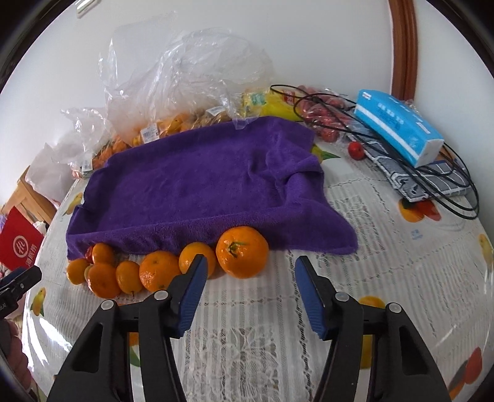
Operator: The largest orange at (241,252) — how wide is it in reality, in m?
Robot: 0.043 m
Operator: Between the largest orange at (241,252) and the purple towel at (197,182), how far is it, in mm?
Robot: 147 mm
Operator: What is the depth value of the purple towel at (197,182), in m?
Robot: 0.252 m
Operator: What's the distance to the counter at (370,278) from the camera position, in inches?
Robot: 5.5 in
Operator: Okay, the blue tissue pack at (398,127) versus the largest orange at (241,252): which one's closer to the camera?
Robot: the largest orange
